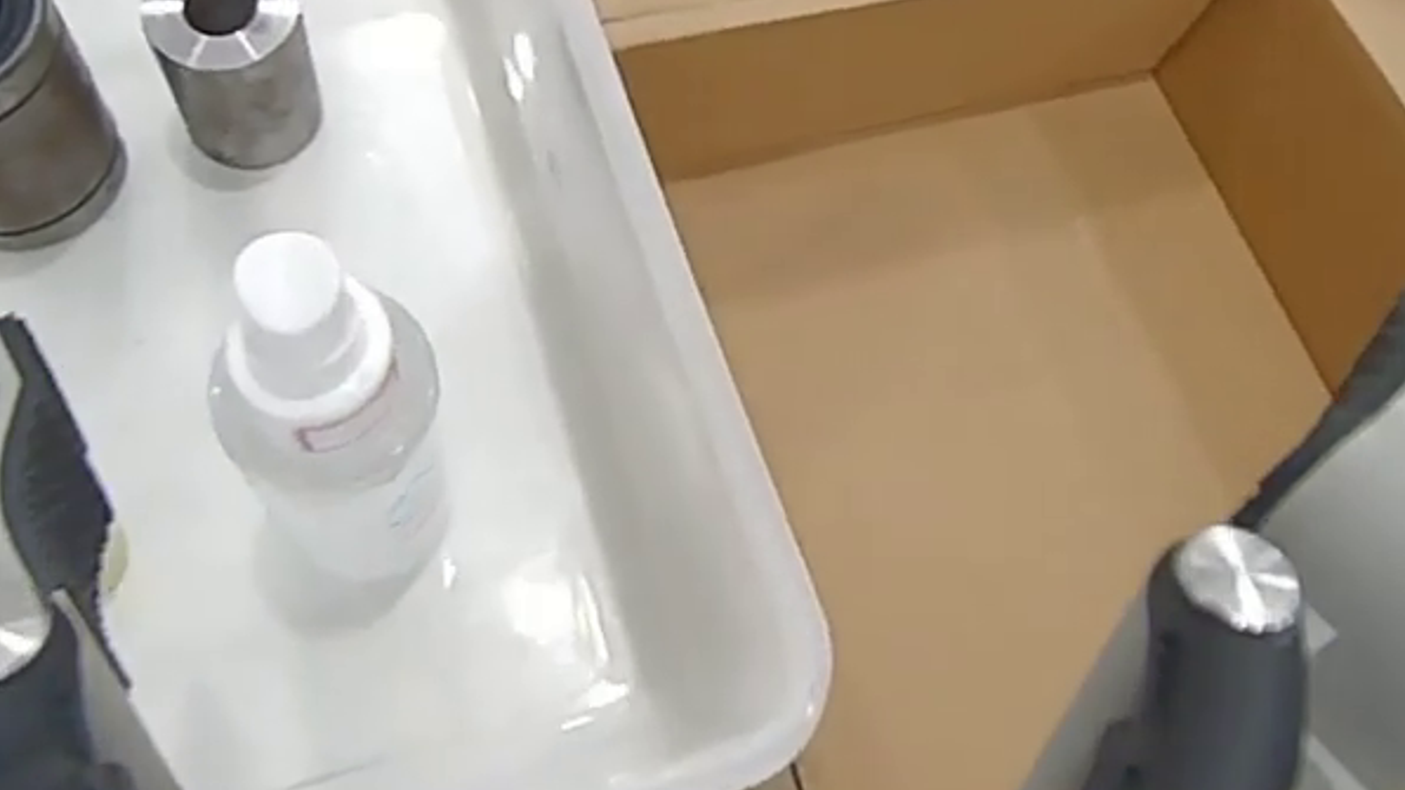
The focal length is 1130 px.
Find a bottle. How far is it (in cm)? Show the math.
Pixel: (319, 383)
Opposite edges: (213, 417), (437, 401)
Size in pixels = √((437 - 213)² + (417 - 401)²) = 225 px
True size ≈ 3.6 cm
Depth = focal length · true size / size in pixels = 1130 · 3.6 / 225 = 18.1 cm
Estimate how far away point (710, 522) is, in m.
0.208
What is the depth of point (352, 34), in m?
0.342
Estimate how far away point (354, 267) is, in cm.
31.1
